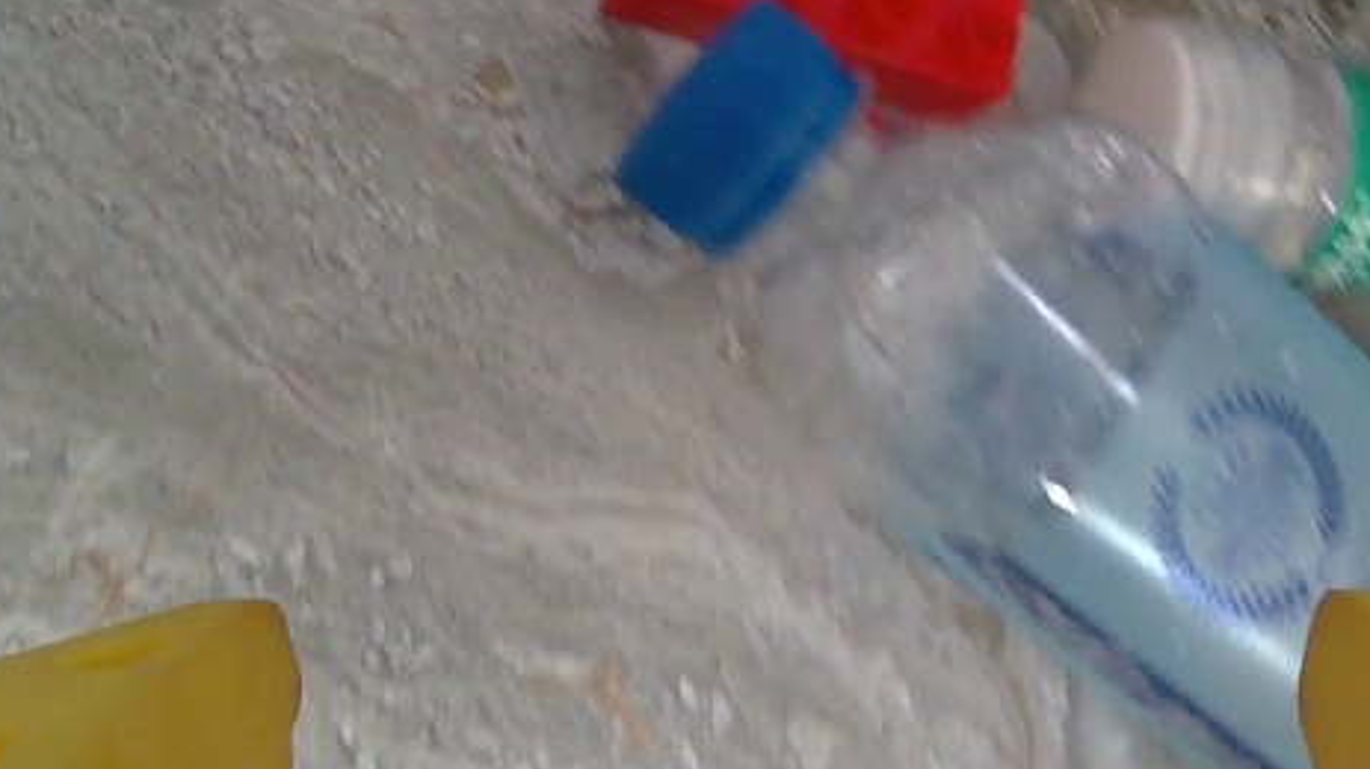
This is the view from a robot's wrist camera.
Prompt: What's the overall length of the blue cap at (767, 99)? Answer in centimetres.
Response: 3.0

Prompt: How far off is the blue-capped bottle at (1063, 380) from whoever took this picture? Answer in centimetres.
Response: 13.8

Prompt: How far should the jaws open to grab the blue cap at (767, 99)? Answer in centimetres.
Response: 1.9

